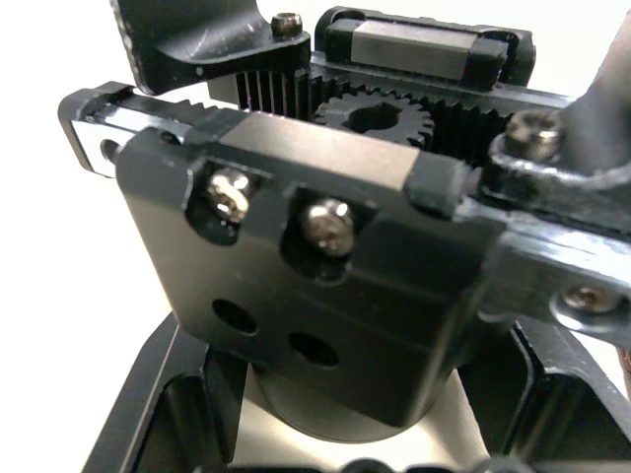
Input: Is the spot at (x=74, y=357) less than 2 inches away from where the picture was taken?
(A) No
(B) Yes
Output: A
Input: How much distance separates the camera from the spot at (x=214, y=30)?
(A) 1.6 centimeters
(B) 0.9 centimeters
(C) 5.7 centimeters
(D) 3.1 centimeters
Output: C
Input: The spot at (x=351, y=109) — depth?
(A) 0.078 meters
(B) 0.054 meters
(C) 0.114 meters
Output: B
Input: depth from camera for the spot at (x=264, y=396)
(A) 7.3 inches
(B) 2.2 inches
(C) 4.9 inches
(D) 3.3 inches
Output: D
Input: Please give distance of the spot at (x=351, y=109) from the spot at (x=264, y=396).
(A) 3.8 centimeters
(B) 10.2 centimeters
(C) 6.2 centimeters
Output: C
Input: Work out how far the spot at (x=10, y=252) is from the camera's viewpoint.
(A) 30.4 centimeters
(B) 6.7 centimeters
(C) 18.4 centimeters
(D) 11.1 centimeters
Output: D
